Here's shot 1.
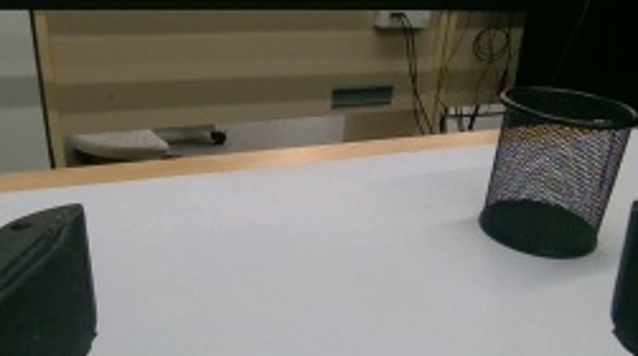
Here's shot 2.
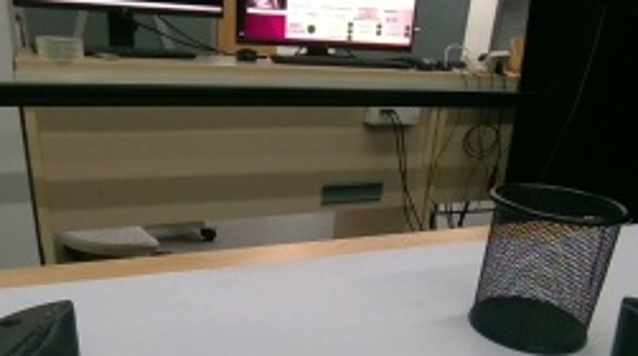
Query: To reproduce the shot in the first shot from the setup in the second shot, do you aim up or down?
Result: Down
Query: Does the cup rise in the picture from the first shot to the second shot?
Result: No
